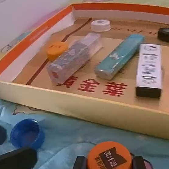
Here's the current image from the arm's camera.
Operator: Tell me the distance between the camera and the orange bottle cap at (x=110, y=163). Report lengths in cm. Round it. Format: JSON
Robot: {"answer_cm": 11}
Operator: How far does the camera sit from the spot at pixel (x=158, y=70)? Report lengths in cm. Round it. Format: JSON
Robot: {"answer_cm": 18}
Operator: Say the depth of the spot at pixel (x=44, y=65). Report lengths in cm. Round it. Format: JSON
Robot: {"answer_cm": 24}
